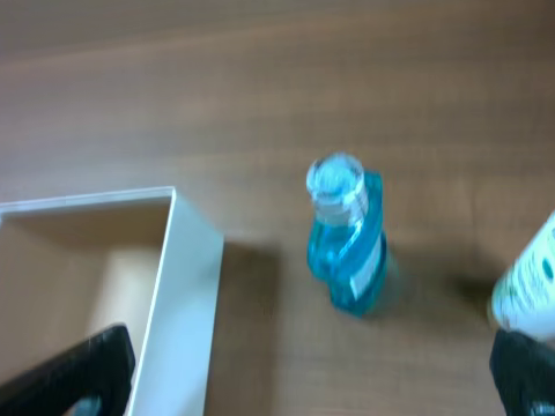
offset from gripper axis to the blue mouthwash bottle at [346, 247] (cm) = right by 1.4, down by 4.2
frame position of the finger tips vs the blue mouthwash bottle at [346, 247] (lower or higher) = lower
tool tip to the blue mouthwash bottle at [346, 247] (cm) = 12.7
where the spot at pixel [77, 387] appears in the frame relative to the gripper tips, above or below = below
